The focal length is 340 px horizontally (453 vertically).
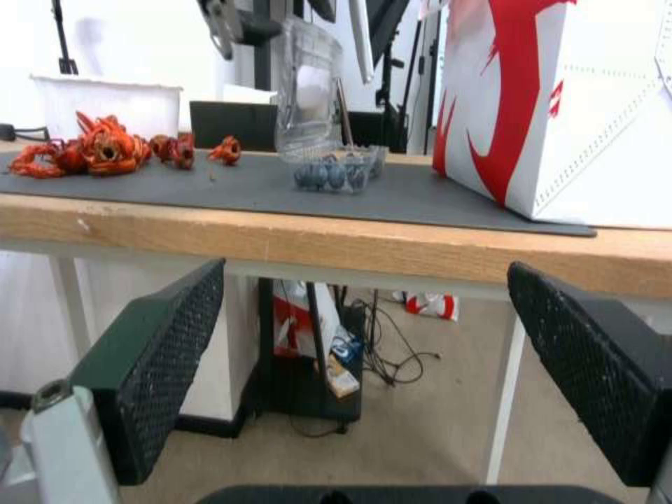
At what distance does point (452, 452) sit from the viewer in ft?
3.881

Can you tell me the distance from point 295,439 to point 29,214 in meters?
1.045

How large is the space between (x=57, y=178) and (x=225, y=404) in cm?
90.5

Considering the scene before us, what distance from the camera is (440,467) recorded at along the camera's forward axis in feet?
3.694

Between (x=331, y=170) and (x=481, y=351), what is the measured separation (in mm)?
1572

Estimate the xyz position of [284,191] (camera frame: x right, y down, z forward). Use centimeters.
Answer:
(-5.6, -5.2, 36.9)

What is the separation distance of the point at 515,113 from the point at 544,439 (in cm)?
124.2

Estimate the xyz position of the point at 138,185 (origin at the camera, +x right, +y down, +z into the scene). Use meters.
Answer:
(-0.214, -0.057, 0.368)

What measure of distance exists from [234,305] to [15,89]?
765 mm

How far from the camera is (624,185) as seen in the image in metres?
0.284

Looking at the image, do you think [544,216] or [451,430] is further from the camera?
[451,430]

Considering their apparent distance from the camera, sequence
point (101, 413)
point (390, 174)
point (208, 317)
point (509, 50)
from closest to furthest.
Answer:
point (101, 413) < point (208, 317) < point (509, 50) < point (390, 174)

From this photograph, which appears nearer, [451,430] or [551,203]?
[551,203]

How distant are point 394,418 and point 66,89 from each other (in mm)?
1204

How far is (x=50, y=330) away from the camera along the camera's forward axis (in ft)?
3.833

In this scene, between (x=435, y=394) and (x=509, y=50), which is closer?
(x=509, y=50)

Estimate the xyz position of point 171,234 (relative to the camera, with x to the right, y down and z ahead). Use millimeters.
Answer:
(-132, -12, 272)

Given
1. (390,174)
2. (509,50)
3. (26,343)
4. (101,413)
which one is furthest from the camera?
(26,343)

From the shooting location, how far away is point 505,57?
32.1 centimetres

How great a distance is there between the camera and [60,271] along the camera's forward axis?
966mm

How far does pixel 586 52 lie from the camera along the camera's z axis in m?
0.262

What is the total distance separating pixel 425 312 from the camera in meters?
1.972

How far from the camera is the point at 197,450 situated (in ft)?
3.717
